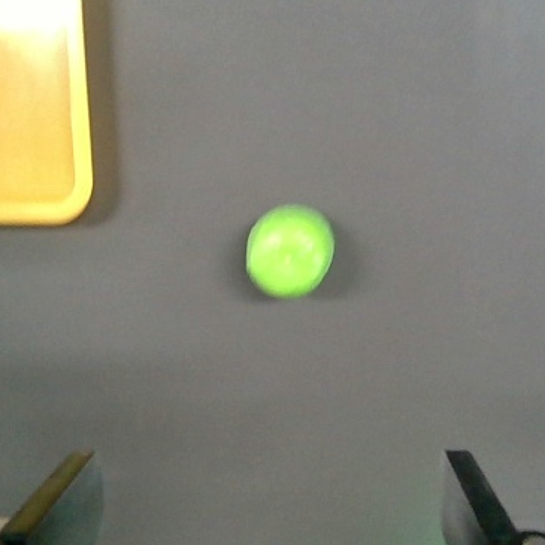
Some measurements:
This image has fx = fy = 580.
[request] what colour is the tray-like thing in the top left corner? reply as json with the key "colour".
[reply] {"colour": "yellow"}
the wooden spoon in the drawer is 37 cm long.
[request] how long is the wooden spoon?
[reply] the wooden spoon is 37 cm long.
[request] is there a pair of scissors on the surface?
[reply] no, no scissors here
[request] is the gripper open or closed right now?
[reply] the gripper is open, with its two fingers spread wide apart.
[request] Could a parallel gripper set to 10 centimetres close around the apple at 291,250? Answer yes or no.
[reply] yes
